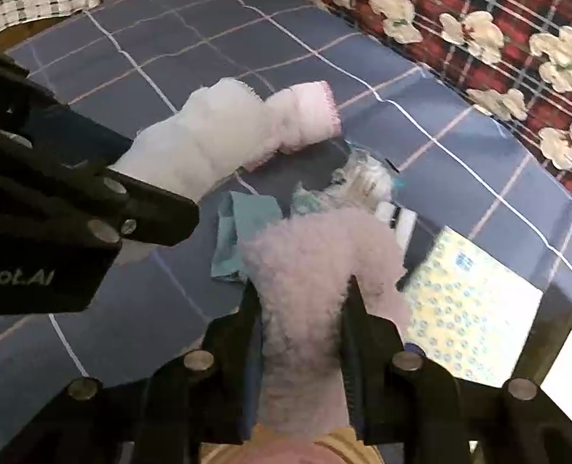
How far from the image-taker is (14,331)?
0.738ft

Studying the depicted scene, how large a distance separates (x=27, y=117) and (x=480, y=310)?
9.99 inches

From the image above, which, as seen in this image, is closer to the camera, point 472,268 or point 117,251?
point 117,251

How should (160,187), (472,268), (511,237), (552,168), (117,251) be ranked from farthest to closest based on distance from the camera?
(552,168) → (511,237) → (472,268) → (160,187) → (117,251)

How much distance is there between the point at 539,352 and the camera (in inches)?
9.32

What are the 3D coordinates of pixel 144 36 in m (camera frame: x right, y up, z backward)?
(-0.174, 0.231, -0.397)

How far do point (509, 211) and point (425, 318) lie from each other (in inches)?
7.63

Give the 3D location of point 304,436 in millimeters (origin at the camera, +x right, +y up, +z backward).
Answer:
(5, -63, -105)

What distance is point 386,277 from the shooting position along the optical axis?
12.9 cm

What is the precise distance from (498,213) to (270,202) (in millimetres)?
221

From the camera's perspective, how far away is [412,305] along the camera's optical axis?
21.9 cm

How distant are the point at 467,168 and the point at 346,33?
0.238 meters

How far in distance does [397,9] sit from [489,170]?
0.701 ft

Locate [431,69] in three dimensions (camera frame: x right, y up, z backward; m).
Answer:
(0.177, 0.194, -0.412)

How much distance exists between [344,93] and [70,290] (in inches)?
14.39

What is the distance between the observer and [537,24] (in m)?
0.268

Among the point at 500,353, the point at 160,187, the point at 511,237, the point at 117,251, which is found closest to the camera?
the point at 117,251

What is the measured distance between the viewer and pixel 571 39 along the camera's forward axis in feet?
0.822

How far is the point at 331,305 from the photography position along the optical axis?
102mm

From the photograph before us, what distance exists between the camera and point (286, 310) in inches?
3.95

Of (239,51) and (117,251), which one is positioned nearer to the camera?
(117,251)

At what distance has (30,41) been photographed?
37.9 cm

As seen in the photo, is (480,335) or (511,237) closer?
(480,335)
